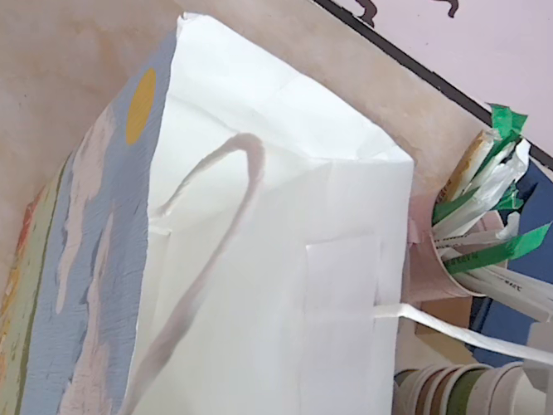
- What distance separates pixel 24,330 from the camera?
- Roughly 284 mm.
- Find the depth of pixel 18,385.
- Roughly 266 mm.
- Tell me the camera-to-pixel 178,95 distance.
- Roughly 257 mm.
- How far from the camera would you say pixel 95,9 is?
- Roughly 501 mm.
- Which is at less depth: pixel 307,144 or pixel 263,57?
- Pixel 263,57.
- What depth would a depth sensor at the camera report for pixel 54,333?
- Roughly 234 mm.
